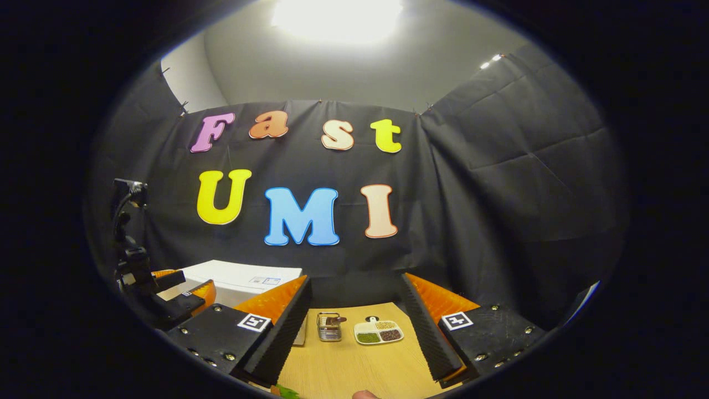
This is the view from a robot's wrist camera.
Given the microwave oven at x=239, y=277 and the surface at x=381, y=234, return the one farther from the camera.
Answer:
The surface at x=381, y=234.
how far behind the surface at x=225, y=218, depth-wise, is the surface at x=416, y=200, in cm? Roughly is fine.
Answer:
25 cm.
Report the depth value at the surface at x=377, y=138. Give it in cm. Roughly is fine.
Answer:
103 cm.
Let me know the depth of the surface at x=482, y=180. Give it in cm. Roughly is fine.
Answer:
66 cm.
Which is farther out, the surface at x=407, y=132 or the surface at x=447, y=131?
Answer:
The surface at x=407, y=132.
